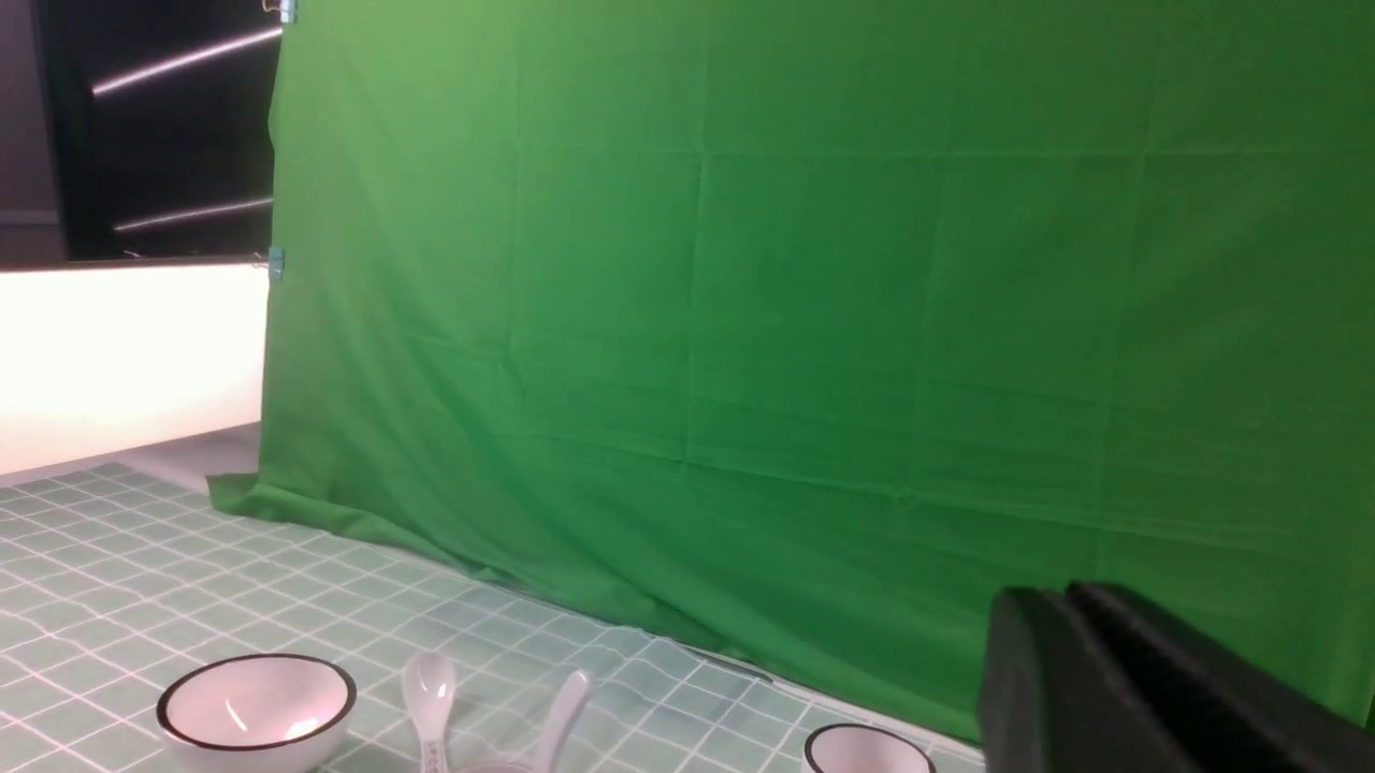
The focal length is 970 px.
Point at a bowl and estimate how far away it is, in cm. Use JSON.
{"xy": [255, 710], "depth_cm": 63.5}
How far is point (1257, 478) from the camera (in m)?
0.659
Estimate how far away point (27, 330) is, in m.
1.060
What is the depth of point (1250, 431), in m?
0.658
